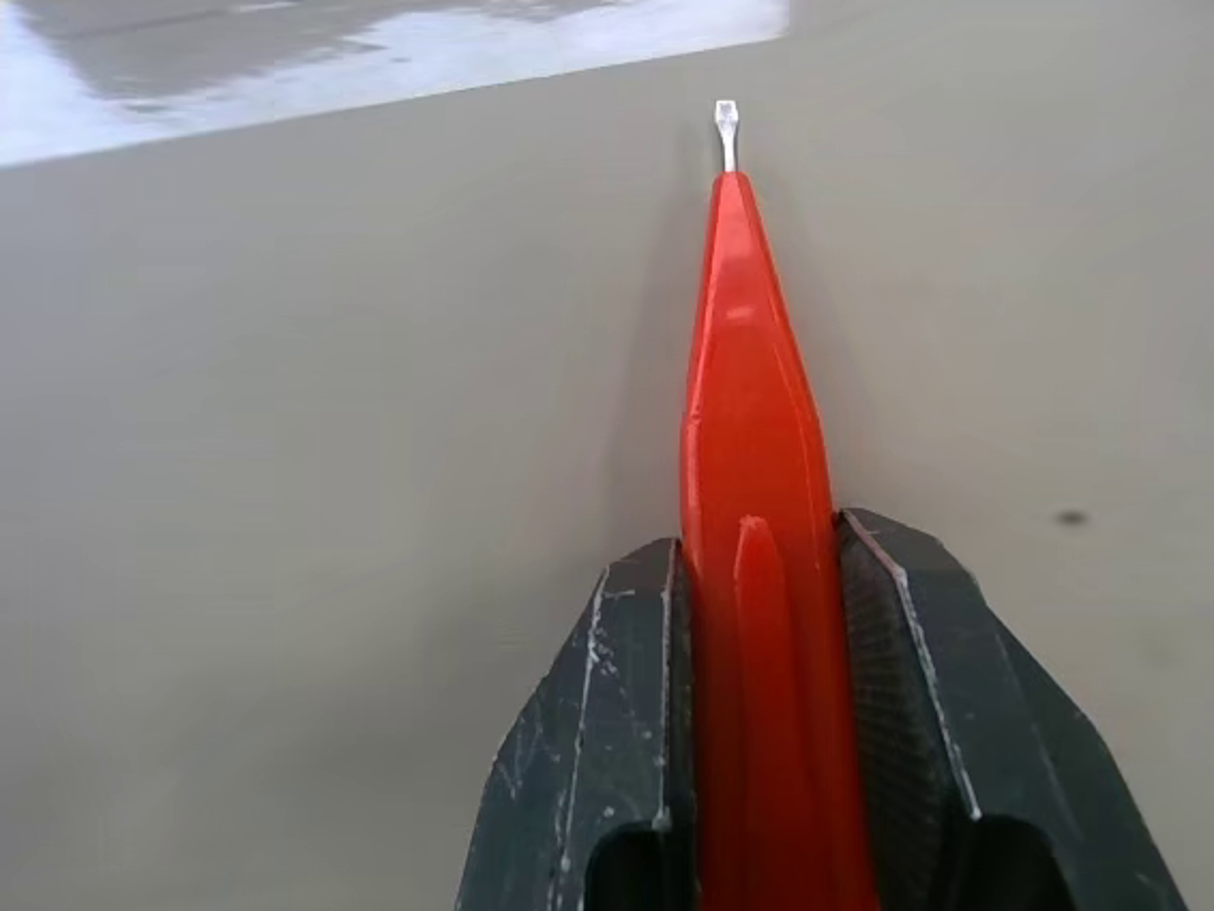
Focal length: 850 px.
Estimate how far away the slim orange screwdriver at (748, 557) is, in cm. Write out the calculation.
True size: about 1.6 cm
Endpoints: (688, 565), (834, 547)
Apparent size = sqrt((834 - 688)^2 + (565 - 547)^2) = 147 px
Distance = focal length * true size / apparent size = 850 * 1.6 / 147 = 9.3 cm
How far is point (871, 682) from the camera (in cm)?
7.9
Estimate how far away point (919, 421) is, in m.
0.11
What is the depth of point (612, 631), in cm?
7.3
